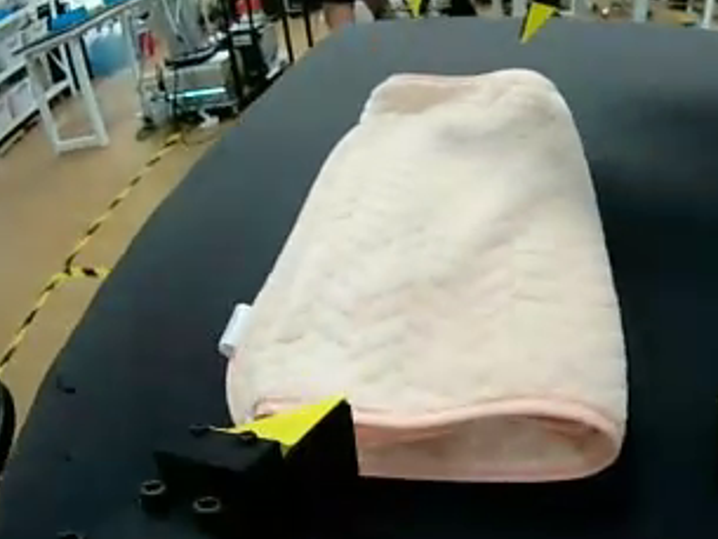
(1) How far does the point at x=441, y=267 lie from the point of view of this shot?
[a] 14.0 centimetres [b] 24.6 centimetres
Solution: b
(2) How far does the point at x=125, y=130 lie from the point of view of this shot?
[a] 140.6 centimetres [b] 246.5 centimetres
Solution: b
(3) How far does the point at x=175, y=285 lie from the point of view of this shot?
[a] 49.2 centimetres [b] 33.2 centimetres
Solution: b
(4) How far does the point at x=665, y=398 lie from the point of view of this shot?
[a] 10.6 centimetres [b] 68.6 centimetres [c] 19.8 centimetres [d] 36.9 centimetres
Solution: c
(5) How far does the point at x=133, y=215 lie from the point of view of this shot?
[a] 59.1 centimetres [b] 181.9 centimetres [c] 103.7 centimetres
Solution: b
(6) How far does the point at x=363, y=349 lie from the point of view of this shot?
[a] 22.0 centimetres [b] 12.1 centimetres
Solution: a
